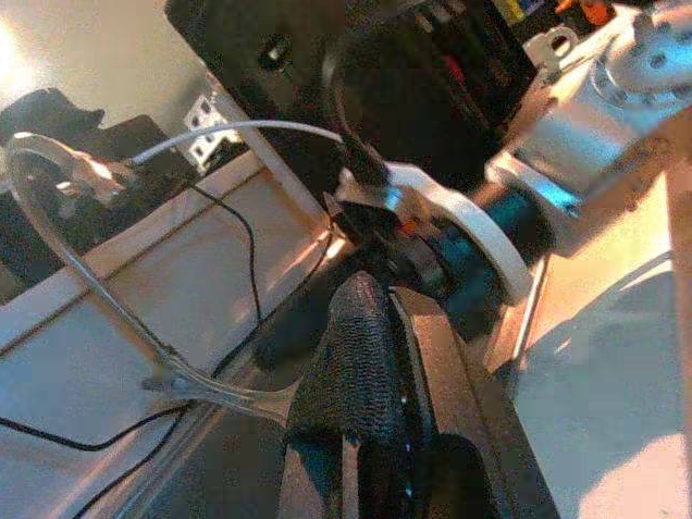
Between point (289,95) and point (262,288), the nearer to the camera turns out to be point (289,95).
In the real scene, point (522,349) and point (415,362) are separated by 20 cm, point to point.
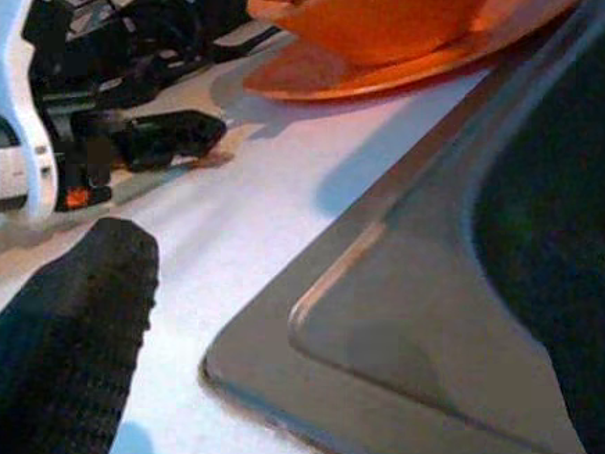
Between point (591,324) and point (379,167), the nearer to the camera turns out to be point (591,324).
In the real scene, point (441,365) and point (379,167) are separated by 12 cm, point to point.
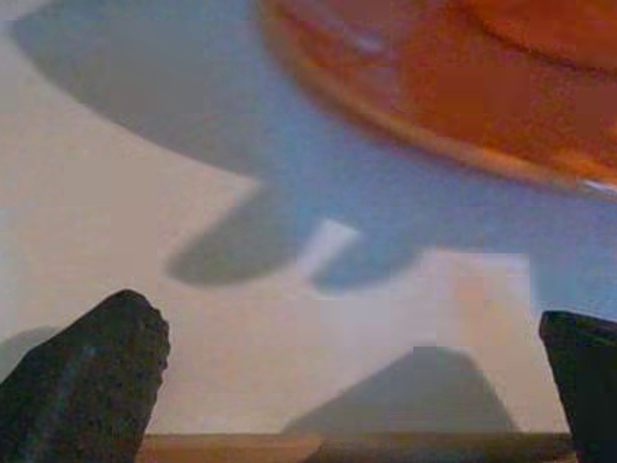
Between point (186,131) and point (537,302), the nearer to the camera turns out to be point (537,302).
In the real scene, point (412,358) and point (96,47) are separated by 14 cm, point to point.
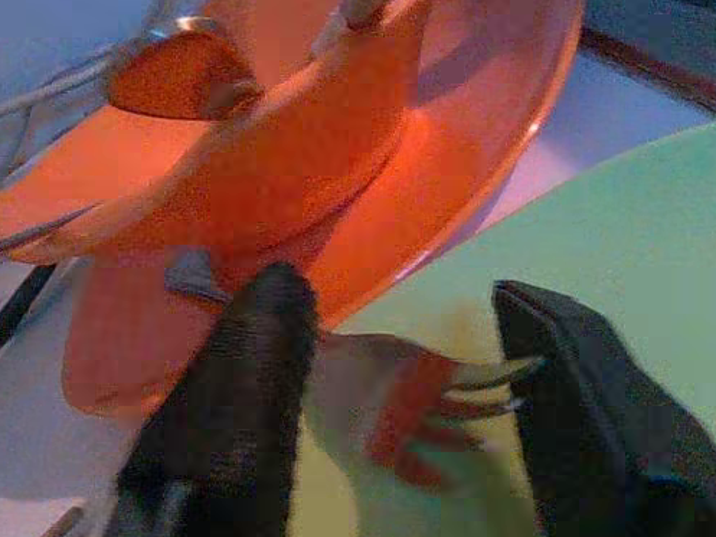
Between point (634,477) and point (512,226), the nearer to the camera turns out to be point (634,477).
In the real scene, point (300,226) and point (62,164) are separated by 12 cm, point to point.
